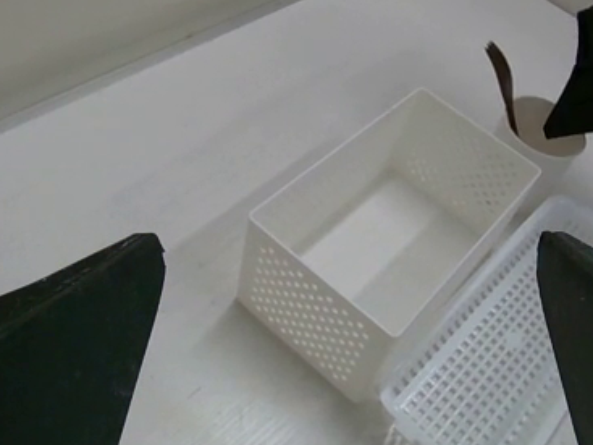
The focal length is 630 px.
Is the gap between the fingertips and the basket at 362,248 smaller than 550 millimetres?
yes
